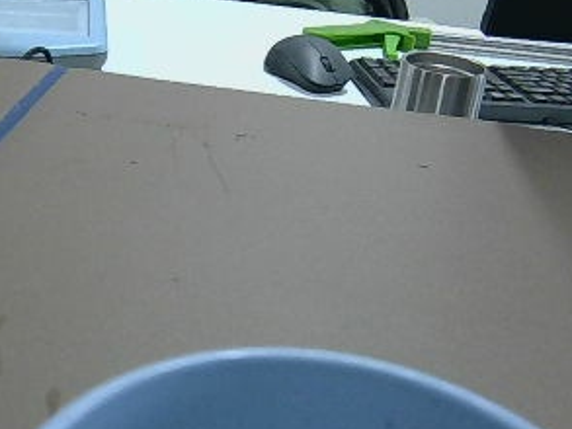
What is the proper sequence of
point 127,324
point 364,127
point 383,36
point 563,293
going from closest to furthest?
point 127,324
point 563,293
point 364,127
point 383,36

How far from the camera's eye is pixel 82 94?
1.758 ft

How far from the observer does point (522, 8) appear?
0.632m

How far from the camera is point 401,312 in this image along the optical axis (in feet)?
1.182

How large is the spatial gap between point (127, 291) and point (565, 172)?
283 mm

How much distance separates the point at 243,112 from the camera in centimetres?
54.4

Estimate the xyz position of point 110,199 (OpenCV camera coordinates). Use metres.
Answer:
(-0.081, -0.007, 0.414)

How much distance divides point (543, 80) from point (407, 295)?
2.220 feet

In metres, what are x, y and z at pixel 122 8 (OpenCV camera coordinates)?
(-0.204, -0.257, 1.120)

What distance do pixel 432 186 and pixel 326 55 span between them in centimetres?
48.7

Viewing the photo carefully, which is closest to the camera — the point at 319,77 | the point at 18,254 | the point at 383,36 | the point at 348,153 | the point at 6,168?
the point at 18,254

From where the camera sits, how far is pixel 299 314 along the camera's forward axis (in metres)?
0.348

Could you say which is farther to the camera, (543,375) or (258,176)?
(258,176)

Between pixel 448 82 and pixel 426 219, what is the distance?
0.618 feet

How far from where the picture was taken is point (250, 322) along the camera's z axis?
1.105ft

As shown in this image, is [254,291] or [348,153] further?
[348,153]

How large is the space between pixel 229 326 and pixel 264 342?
1.5 cm

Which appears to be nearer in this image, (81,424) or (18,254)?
(81,424)

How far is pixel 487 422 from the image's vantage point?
4.80 inches

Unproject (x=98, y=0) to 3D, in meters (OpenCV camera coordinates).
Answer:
(-0.210, -0.240, 1.005)

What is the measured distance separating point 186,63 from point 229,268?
61.2cm

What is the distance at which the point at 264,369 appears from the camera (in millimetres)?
128

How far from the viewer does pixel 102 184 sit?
1.403 feet
